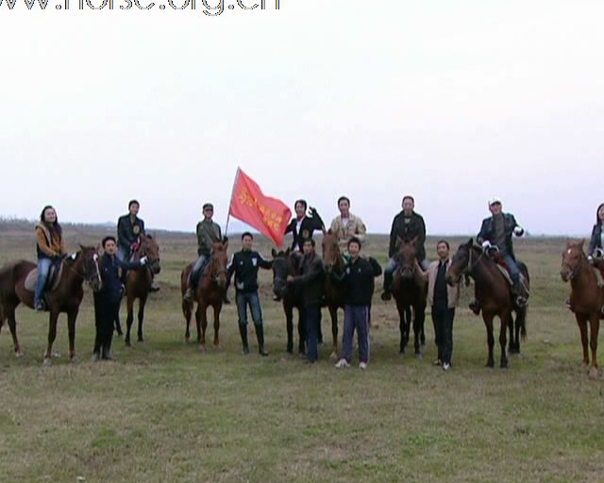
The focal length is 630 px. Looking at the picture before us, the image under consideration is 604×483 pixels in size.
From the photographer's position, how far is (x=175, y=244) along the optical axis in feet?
202

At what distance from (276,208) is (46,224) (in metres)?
4.50

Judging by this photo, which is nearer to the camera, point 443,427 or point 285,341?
point 443,427

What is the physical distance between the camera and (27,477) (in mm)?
5664

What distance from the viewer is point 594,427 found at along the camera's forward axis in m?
7.27

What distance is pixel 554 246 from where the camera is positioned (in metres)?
67.5

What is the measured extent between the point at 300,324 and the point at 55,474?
6.76 m

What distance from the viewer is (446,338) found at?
420 inches

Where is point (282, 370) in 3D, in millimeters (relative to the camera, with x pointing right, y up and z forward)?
(-323, -2149, 10487)

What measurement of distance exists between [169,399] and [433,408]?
3.49 metres

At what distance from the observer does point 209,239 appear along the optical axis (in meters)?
12.8

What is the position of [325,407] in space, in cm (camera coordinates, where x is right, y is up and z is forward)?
(30, -214, 812)

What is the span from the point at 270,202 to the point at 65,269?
429 cm

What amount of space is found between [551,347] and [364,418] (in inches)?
266

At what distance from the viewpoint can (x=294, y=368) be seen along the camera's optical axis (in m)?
10.6

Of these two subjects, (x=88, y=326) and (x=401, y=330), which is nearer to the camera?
(x=401, y=330)

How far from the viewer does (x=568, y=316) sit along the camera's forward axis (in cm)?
1791

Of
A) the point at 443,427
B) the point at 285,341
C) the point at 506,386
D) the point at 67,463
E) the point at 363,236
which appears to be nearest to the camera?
the point at 67,463

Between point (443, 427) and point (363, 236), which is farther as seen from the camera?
point (363, 236)

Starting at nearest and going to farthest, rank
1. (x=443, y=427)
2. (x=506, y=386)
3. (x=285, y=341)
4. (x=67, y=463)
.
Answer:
(x=67, y=463) < (x=443, y=427) < (x=506, y=386) < (x=285, y=341)

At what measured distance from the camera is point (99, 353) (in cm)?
1129

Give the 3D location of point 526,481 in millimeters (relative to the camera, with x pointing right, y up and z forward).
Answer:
(1999, -2143, 5632)

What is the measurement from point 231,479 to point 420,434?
7.66 ft
